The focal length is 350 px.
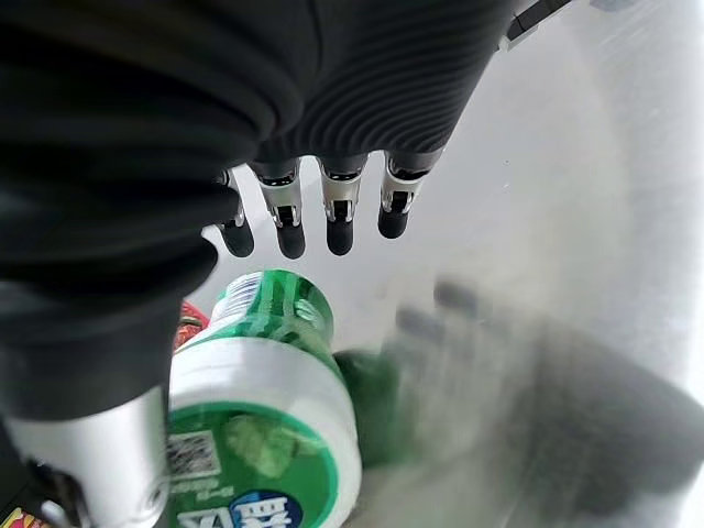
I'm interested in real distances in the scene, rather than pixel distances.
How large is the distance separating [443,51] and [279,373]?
0.087 m

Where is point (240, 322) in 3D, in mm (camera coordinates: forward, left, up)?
(125, 34, -15)

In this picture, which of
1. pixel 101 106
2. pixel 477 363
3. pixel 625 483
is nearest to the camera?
pixel 101 106

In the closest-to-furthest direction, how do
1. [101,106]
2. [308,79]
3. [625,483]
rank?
[101,106]
[308,79]
[625,483]

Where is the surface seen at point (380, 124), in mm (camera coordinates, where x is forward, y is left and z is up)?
(80, -10, 37)

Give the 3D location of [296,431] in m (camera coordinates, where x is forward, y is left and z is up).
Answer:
(0.095, 0.011, -0.041)

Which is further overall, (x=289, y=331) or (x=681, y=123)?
(x=681, y=123)

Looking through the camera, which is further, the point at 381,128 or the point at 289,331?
the point at 289,331

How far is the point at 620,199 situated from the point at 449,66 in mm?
168

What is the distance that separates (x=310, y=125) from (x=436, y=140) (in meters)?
0.037

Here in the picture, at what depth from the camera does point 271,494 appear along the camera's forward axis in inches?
3.79

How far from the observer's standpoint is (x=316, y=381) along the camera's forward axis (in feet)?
0.344

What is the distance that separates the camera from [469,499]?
0.389 ft

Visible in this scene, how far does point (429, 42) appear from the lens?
0.202 feet

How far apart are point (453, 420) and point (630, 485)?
2.32 inches

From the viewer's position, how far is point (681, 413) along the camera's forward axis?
97 millimetres

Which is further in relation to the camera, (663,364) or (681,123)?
(681,123)

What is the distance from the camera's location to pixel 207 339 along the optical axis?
116 millimetres

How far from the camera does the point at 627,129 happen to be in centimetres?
22.1

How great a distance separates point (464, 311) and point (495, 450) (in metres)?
0.078

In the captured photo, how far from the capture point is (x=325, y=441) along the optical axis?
0.096 m

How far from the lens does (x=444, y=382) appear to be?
16.1 cm

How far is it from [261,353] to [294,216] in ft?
0.241
